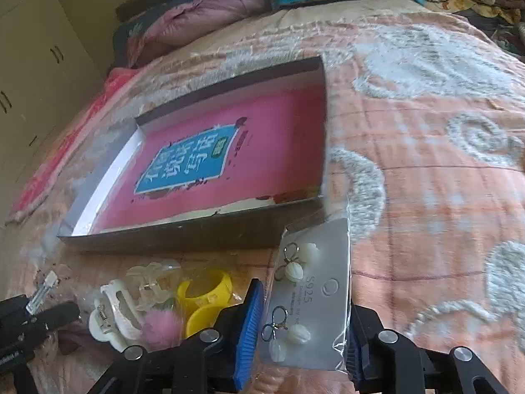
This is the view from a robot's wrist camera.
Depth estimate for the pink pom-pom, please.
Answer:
Approximately 12.4 cm
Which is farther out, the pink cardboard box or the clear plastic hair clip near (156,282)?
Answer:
The pink cardboard box
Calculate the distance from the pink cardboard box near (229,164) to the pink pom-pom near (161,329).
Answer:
Approximately 15.3 cm
